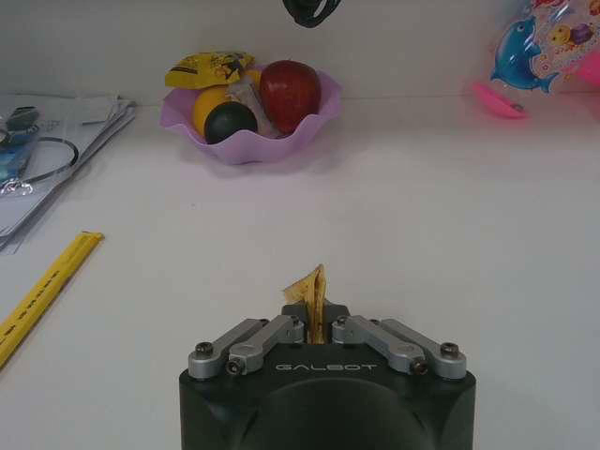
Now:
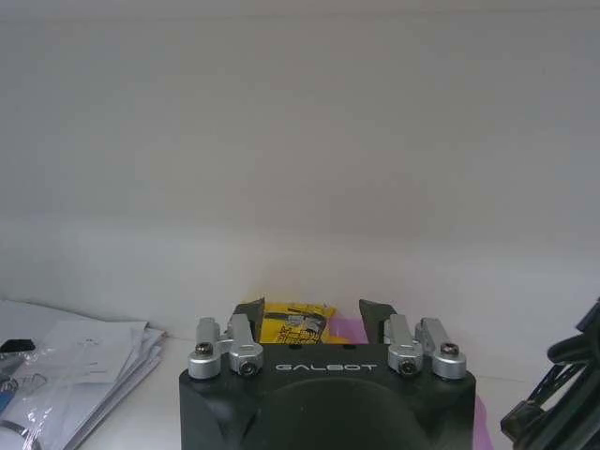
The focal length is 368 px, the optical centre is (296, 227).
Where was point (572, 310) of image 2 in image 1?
[412, 36]
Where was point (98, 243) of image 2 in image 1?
[61, 26]
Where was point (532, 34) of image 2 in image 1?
out of view
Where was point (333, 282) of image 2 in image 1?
[249, 36]
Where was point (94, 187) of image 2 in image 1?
out of view
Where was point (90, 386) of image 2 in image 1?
[90, 124]
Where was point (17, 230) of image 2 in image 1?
out of view
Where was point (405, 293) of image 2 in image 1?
[301, 38]
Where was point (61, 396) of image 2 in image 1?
[72, 128]
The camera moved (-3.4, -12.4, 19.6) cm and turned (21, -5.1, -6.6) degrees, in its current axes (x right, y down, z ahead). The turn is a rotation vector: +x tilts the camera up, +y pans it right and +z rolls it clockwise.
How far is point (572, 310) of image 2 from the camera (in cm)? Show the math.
Same point in image 1: (412, 36)
Lens distortion: small
Without the rotation = (412, 36) rotated by (-21, 5.1, 6.6) degrees = (448, 197)
Parallax in x = 448 - 572 = -124 px
Pixels from centre = 448 - 296 = 152 px
Depth = (focal length · move right - pixels from centre · move ahead) / parallax = (368 · (-3.4) - 152 · 19.6) / (-124) = (-1251.2 - 2979.2) / (-124) = -4230.4 / (-124) = 34.1 cm
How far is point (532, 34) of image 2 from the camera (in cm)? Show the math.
Same point in image 1: out of view, so can't triangulate
Depth by eye ≈ 26.5 cm
